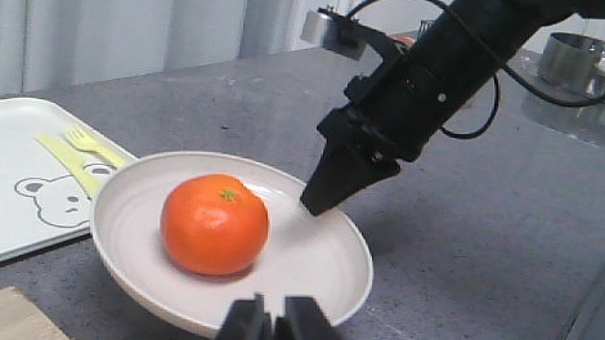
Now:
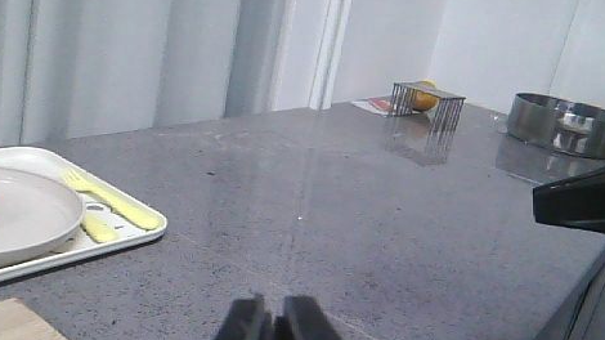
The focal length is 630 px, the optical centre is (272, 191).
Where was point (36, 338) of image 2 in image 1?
[35, 336]
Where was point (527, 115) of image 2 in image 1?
[560, 58]
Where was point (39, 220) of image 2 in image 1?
[41, 187]
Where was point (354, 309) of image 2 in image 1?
[373, 293]
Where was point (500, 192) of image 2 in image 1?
[529, 148]
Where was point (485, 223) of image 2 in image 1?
[514, 186]
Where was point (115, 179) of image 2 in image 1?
[122, 135]
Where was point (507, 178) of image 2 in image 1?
[537, 131]
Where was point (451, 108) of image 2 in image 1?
hidden
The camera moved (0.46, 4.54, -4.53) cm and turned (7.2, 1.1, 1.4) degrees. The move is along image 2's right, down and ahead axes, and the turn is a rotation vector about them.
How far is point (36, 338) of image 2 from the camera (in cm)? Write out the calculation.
Match in image 1: (35, 336)
Lens distortion: small
Corrected for the turn = (35, 336) rotated by (-7.2, -1.1, -1.4) degrees = (16, 430)
Shift in y = 430 − 338 = 92 px
Pixels from centre = 430 − 191 = 239 px
Depth = (focal length × move down − pixels from centre × move ahead) ÷ shift = (630 × 4.54 − 239 × (-4.53)) ÷ 92 = (2860.2 − (-1082.67)) ÷ 92 = 3942.87 ÷ 92 = 42.9 cm
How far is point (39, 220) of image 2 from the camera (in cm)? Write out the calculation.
Match in image 1: (41, 187)
Lens distortion: small
Corrected for the turn = (41, 187) rotated by (-7.2, -1.1, -1.4) degrees = (26, 273)
Shift in y = 273 − 220 = 53 px
Pixels from centre = 273 − 191 = 82 px
Depth = (focal length × move down − pixels from centre × move ahead) ÷ shift = (630 × 4.54 − 82 × (-4.53)) ÷ 53 = (2860.2 − (-371.46)) ÷ 53 = 3231.66 ÷ 53 = 61.0 cm
